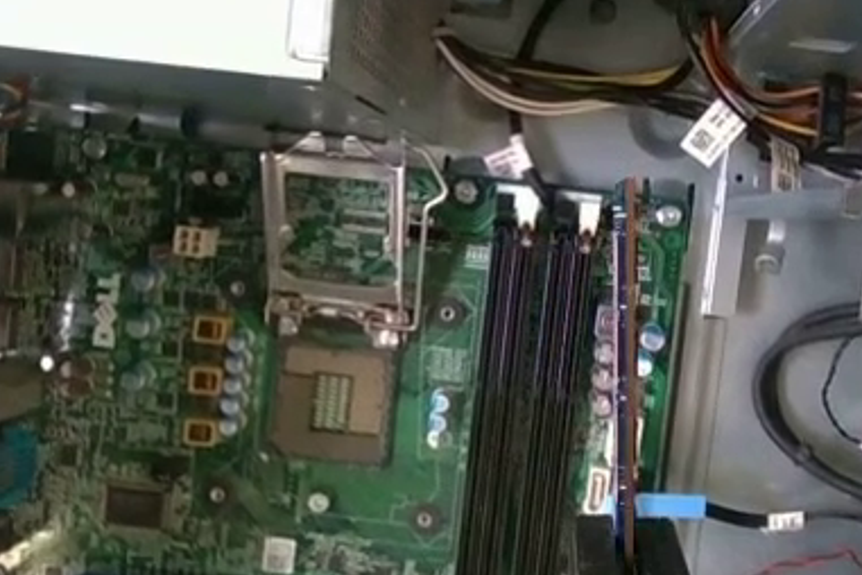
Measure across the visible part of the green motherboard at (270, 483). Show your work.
True size ~ 16.0 cm
Opposite edges: (35, 461), (474, 503)
Size in pixels = sqrt((474 - 35)**2 + (503 - 461)**2) = 441 px
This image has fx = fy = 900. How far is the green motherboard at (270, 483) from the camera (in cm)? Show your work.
Depth = focal length * true size / size in pixels = 900 * 16.0 / 441 = 32.7 cm
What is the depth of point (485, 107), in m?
0.322
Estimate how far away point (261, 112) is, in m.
0.257
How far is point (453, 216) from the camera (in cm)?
31.5
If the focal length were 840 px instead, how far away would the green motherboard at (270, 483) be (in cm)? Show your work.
Depth = focal length * true size / size in pixels = 840 * 16.0 / 441 = 30.5 cm
